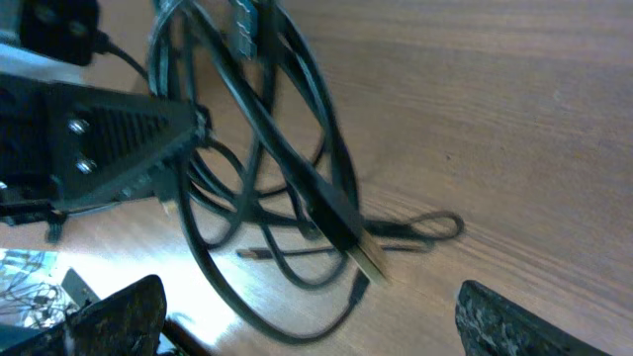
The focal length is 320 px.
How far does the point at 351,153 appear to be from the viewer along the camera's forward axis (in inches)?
19.76

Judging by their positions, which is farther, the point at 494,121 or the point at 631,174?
the point at 494,121

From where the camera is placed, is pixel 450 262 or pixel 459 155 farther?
pixel 459 155

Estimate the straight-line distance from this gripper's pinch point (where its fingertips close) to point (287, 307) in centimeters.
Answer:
41.6

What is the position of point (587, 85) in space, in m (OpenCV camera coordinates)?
(0.329, -0.111, 0.383)

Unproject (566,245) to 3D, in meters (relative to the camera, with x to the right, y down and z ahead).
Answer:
(0.277, 0.075, 0.348)

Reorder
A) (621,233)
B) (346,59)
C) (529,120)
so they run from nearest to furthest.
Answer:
(621,233)
(529,120)
(346,59)

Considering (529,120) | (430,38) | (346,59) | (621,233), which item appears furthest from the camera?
(346,59)

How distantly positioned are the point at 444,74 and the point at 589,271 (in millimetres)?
300

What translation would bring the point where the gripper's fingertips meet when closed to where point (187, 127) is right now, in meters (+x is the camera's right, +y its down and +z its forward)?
(-0.064, -0.061, 0.068)

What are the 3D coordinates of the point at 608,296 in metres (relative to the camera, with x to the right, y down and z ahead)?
(0.298, 0.120, 0.322)

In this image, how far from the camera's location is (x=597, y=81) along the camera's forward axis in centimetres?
37.9

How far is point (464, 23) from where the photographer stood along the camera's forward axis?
1.567ft

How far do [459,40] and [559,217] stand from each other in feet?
0.922

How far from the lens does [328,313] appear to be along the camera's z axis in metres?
0.446

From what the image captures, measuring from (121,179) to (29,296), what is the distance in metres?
2.592

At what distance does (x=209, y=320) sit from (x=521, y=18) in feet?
2.167

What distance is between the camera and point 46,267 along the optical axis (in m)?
2.086

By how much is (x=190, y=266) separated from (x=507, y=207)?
51.8 cm

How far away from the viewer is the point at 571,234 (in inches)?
13.75

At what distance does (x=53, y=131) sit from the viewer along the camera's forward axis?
0.166 m

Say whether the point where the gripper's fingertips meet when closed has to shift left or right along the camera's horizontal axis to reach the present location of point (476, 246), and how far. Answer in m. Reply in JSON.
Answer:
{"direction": "right", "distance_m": 0.197}

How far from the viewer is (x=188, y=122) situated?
0.535 ft

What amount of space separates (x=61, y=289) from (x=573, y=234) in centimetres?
266.5

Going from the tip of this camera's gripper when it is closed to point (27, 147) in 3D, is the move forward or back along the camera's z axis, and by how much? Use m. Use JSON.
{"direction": "forward", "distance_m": 0.067}

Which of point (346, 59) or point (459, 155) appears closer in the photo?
point (459, 155)

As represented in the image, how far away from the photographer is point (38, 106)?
16.2 centimetres
